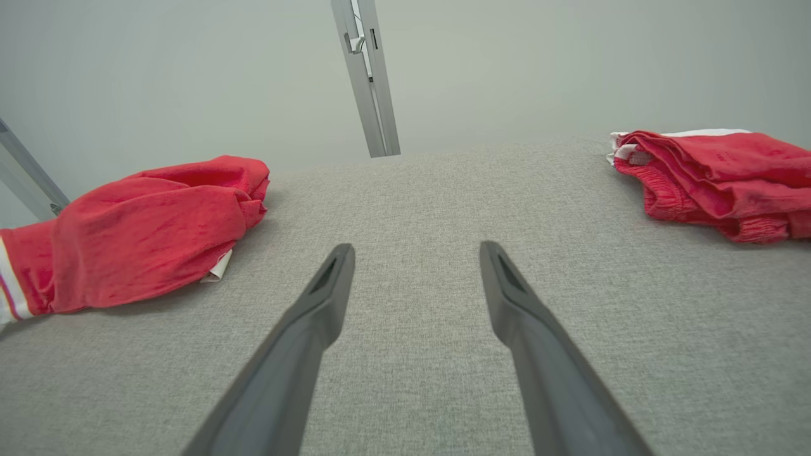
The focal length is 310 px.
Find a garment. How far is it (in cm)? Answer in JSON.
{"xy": [136, 239], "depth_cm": 23.1}
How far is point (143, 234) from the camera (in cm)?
23.2
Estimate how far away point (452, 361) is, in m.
0.18
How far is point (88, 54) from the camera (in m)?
0.66
